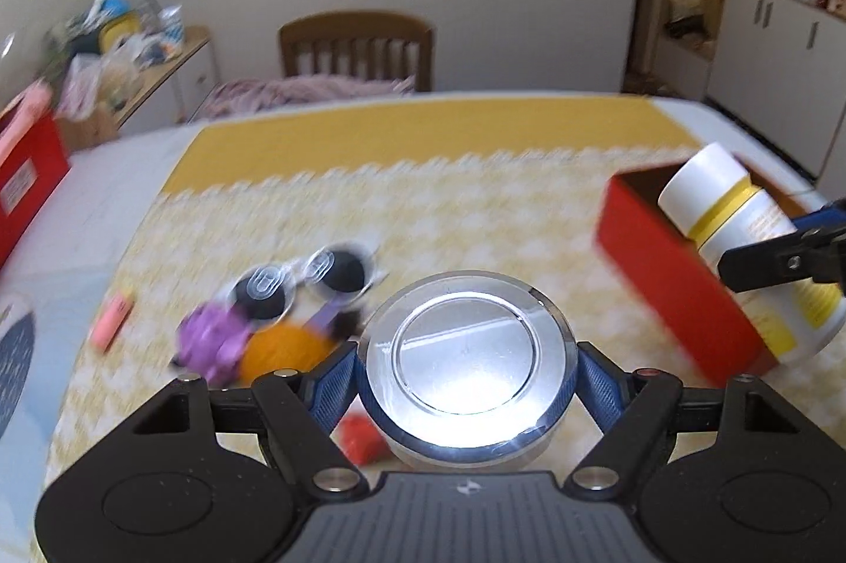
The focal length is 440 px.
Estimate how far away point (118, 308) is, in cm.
27.2
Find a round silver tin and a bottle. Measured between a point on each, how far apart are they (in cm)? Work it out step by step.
Round silver tin: pixel (466, 353), depth ~ 13.9 cm
Bottle: pixel (728, 199), depth ~ 17.3 cm
Offset across the image ~ 13.0 cm
Depth offset = 17.3 - 13.9 = 3.4 cm
Total distance = sqrt(offset across the image**2 + depth offset**2) = sqrt(13.0**2 + 3.4**2) = 13.4 cm
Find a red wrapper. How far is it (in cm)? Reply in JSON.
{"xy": [359, 435], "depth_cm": 22.0}
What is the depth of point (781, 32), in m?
1.669
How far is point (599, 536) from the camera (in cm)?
4.7
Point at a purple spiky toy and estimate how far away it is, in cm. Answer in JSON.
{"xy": [212, 341], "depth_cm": 22.7}
